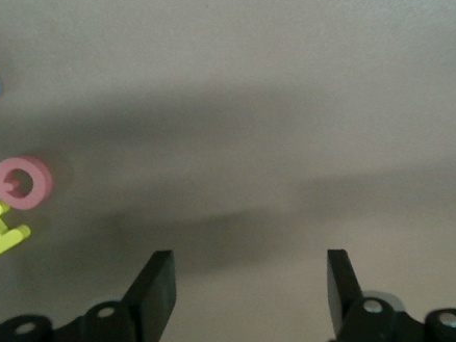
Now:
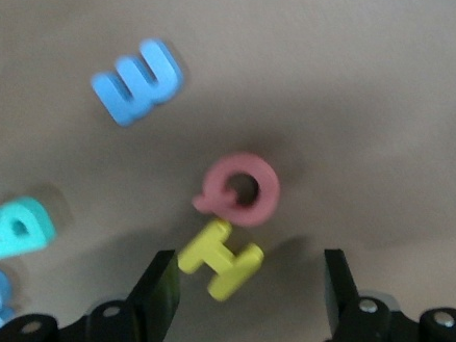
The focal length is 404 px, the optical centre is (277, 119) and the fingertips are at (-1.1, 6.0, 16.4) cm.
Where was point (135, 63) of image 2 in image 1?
out of view
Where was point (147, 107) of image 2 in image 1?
out of view
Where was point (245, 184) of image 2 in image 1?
[24, 179]
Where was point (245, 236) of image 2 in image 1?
[18, 215]
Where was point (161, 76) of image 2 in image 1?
out of view
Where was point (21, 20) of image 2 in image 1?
out of view
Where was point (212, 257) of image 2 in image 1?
out of view
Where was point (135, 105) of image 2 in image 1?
out of view
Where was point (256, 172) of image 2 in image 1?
[33, 172]
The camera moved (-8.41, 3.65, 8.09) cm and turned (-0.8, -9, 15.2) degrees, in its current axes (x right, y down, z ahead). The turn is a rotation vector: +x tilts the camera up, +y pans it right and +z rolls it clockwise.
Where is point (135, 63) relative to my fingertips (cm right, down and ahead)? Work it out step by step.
In image 1: out of view, so can't triangulate
Depth by eye ~ 17.1 cm
Right of the camera = (x - centre x) * depth / focal length = (135 - 277) * 17.1 / 404 = -6.0 cm
Down from the camera = (y - centre y) * depth / focal length = (63 - 119) * 17.1 / 404 = -2.4 cm
Offset = (right, down, depth) - fingertips = (-6.0, -2.4, 17.1) - (-1.1, 6.0, 16.4) = (-4.9, -8.4, 0.7) cm
Would the fingertips close on that exact spot? no
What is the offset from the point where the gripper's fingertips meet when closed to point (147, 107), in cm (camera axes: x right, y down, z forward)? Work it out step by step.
In image 1: out of view, so can't triangulate
Depth by eye ~ 17.5 cm
Right of the camera = (x - centre x) * depth / focal length = (147 - 277) * 17.5 / 404 = -5.6 cm
Down from the camera = (y - centre y) * depth / focal length = (107 - 119) * 17.5 / 404 = -0.5 cm
Offset = (right, down, depth) - fingertips = (-5.6, -0.5, 17.5) - (-1.1, 6.0, 16.4) = (-4.5, -6.5, 1.1) cm
Would the fingertips close on that exact spot? no
